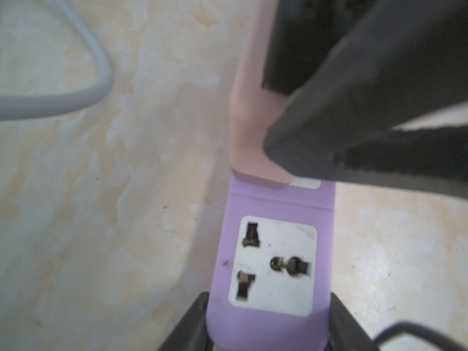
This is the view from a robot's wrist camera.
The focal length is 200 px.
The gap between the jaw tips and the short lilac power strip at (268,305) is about 2.6 cm.
